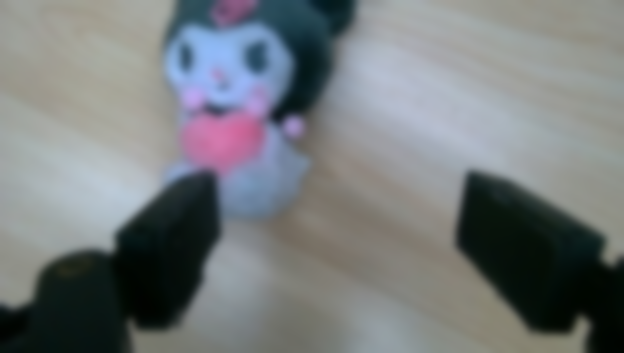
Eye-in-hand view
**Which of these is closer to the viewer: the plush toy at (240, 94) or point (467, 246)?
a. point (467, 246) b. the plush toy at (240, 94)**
a

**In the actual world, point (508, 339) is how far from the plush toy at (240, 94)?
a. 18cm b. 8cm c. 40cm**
a

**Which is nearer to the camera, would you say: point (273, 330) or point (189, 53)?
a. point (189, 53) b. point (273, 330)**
a

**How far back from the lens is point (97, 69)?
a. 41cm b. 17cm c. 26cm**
b

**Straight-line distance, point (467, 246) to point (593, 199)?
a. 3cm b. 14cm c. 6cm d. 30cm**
b

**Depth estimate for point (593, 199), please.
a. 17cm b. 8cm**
a

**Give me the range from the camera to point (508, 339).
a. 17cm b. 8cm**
a

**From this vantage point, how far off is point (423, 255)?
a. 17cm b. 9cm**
a

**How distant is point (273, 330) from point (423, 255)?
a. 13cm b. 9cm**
b

